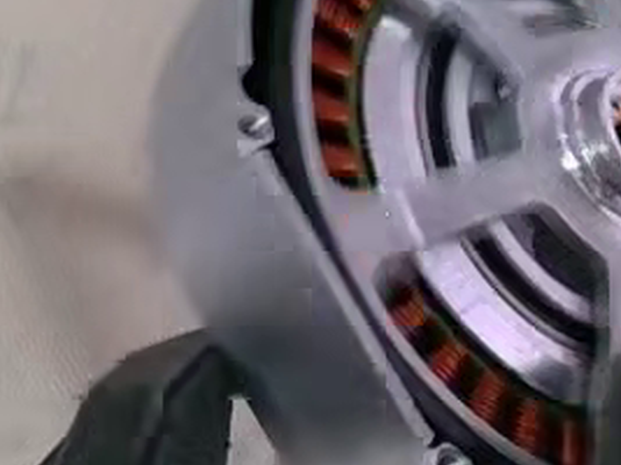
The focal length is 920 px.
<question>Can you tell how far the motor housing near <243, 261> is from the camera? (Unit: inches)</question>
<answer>3.6 in</answer>
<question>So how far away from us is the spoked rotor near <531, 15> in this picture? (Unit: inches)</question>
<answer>4.5 in</answer>
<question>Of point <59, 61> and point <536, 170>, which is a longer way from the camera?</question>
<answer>Point <59, 61></answer>
